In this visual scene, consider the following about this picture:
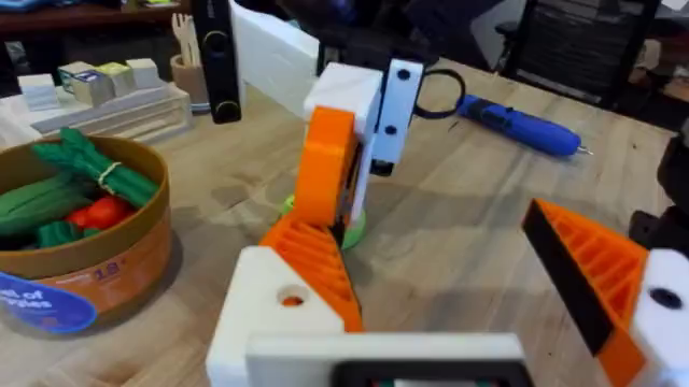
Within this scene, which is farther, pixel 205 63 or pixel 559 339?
pixel 559 339

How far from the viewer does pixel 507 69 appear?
1.758 meters

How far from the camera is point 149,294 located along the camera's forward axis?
0.314 meters

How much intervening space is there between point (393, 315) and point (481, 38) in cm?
213.9

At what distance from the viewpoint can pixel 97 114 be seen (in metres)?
0.464

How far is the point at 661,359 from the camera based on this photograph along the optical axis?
92mm

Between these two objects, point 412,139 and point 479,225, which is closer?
point 479,225

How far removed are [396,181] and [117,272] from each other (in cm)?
33.9

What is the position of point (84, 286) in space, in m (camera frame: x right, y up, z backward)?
(-0.169, -0.059, -0.258)

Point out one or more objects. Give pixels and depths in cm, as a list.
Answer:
- bucket (97,253): 24.9 cm
- blue screwdriver (517,122): 63.3 cm
- white holder (127,118): 48.7 cm

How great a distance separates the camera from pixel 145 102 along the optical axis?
503 millimetres

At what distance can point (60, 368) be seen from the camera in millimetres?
271

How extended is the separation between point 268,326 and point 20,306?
256 mm

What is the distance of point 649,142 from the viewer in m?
0.718

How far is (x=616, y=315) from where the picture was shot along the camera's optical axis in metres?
0.109

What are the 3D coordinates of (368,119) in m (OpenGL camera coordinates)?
(0.014, 0.039, -0.196)

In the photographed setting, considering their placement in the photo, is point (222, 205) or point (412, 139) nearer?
point (222, 205)

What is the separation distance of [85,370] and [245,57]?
0.837 feet
